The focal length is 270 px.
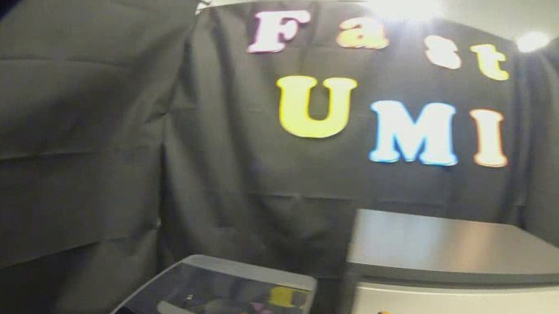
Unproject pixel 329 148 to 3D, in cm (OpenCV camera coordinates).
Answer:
(20.0, -4.3, 107.1)

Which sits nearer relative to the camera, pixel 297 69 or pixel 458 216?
pixel 458 216

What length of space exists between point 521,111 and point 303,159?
3.530 feet

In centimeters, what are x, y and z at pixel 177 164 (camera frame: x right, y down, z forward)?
(-42.1, 2.0, 103.8)

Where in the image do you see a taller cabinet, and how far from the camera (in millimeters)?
(442, 310), 219 millimeters

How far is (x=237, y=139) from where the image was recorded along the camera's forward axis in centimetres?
110.9

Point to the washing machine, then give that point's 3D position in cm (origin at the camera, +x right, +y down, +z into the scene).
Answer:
(237,282), at (-10.3, 31.3, 52.8)

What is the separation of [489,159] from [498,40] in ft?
2.800

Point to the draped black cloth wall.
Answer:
[61,173]

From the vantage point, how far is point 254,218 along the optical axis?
1.063m

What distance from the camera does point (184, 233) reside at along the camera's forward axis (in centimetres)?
101.7

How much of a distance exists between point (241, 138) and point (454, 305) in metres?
1.006

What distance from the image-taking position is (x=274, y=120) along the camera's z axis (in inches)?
44.01

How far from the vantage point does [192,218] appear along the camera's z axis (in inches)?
40.21

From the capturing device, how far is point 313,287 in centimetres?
51.1

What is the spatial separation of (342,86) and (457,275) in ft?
3.317

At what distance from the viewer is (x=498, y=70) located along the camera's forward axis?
0.919 metres

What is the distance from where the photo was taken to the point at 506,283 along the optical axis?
0.193 m
